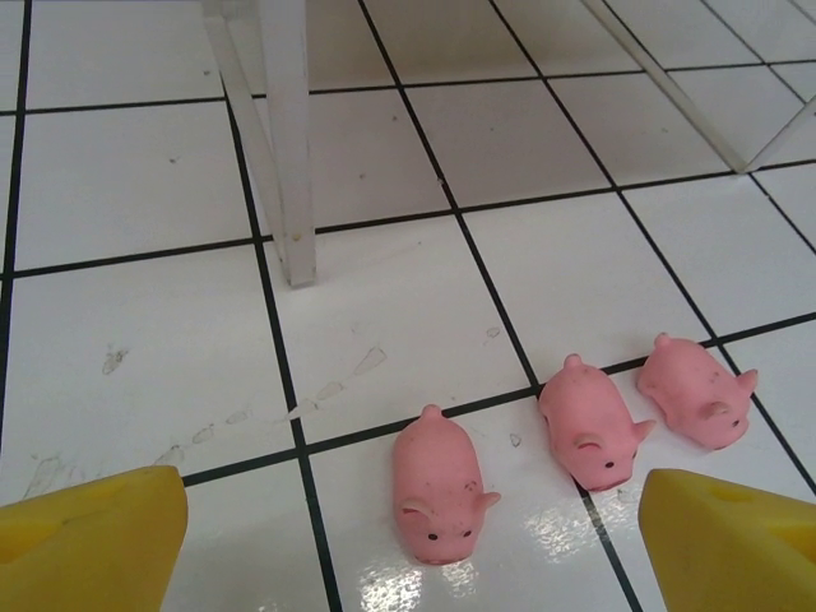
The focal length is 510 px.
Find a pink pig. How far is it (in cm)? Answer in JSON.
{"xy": [440, 497], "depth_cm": 16.0}
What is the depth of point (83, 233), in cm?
22.0
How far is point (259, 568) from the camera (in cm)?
16.5
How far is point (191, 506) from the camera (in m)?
0.171
